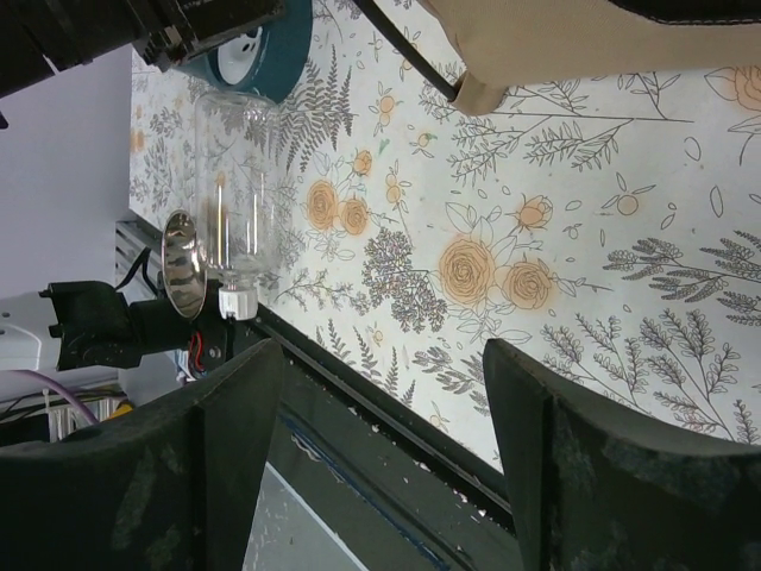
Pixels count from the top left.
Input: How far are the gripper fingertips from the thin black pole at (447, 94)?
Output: It measures 5.9 inches.
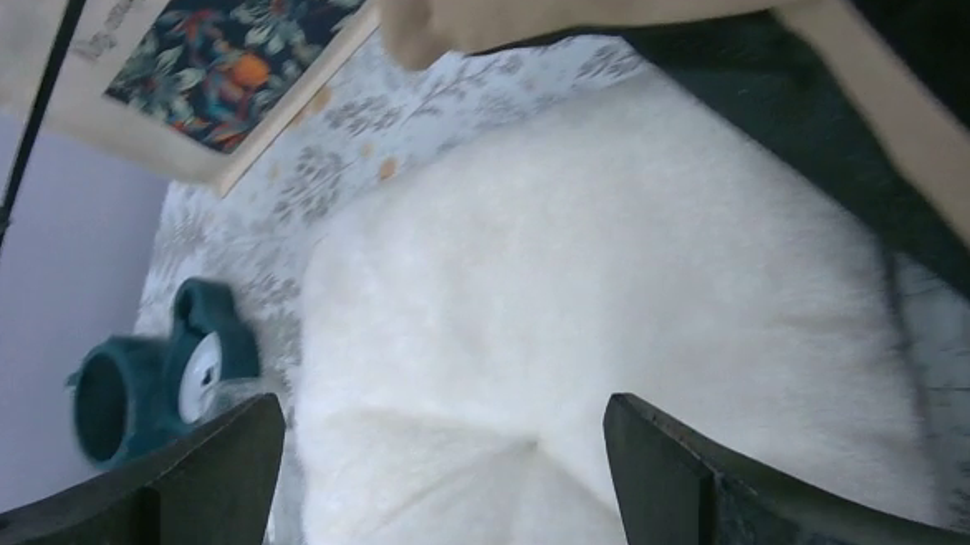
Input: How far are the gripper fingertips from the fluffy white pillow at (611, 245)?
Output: It measures 6.2 inches.
